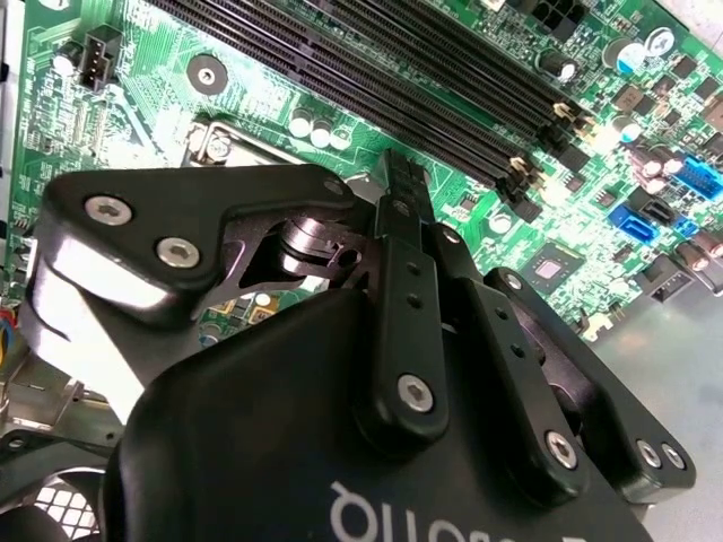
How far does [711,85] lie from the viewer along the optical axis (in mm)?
139

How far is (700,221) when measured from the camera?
6.74 inches

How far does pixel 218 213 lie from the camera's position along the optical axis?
0.290ft

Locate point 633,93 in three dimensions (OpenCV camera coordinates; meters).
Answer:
(0.085, -0.055, 0.138)

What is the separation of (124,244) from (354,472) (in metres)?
0.050

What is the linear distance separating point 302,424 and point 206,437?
0.014 m

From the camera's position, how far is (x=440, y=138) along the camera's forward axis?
0.476ft

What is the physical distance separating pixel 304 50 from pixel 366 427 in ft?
0.349

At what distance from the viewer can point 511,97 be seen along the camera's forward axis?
136mm

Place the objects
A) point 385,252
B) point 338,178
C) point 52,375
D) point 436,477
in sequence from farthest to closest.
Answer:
point 52,375 > point 338,178 > point 385,252 > point 436,477

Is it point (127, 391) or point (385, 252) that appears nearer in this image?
point (127, 391)

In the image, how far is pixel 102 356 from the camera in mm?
74

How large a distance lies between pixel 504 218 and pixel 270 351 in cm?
12.3

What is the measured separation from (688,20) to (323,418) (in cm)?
15.2

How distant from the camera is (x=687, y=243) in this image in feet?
0.583

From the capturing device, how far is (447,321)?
0.352 feet

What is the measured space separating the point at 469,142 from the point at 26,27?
13.5 centimetres

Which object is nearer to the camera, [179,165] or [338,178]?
[338,178]

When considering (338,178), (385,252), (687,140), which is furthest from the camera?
(687,140)

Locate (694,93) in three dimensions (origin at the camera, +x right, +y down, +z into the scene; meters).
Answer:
(0.107, -0.056, 0.141)

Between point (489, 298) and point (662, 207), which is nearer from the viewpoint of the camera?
point (489, 298)

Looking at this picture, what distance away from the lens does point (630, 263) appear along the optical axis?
186 millimetres

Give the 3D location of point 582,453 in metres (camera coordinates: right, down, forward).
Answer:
(0.038, 0.031, 0.075)
